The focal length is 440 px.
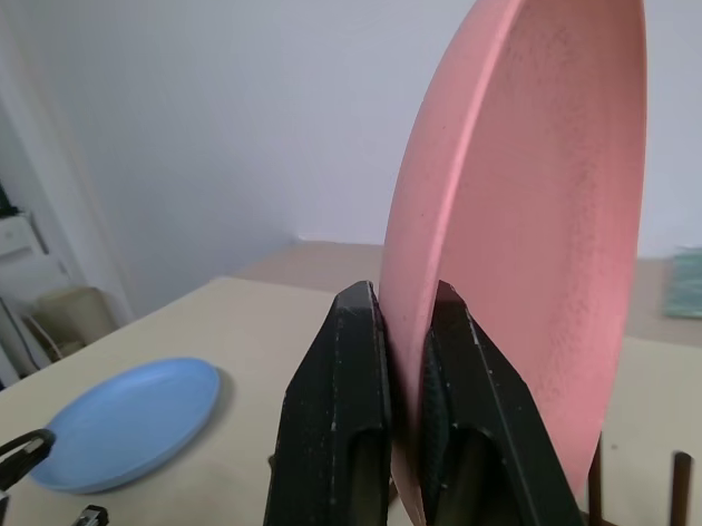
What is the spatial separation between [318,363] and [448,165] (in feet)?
0.115

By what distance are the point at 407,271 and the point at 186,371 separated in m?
0.534

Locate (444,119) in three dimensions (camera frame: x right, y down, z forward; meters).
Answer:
(0.015, -0.023, 0.069)

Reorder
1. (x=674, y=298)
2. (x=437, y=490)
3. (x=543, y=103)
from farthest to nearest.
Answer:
(x=674, y=298), (x=543, y=103), (x=437, y=490)

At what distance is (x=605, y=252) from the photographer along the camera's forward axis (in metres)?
0.193

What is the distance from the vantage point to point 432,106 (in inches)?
2.95

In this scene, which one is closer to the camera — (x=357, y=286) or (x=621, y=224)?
(x=357, y=286)

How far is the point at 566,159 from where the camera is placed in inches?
6.67

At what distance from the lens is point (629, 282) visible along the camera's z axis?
195 millimetres

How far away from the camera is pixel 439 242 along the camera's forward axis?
0.065 meters

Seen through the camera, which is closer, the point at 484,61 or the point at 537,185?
the point at 484,61

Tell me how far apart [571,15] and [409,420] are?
0.423 feet

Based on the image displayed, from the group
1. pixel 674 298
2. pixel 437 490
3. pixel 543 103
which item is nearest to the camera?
pixel 437 490

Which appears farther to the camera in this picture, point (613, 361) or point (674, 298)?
point (674, 298)

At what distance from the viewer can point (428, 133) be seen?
72 millimetres

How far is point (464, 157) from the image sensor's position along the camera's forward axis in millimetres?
65

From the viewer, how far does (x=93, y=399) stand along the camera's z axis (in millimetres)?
521

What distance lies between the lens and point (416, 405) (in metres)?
0.068

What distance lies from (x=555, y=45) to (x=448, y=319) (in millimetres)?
110

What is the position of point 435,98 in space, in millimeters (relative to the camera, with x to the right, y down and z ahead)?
(14, -28, 75)

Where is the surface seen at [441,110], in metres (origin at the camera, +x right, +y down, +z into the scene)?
(0.015, -0.025, 0.071)

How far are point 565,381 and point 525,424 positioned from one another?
0.149 m
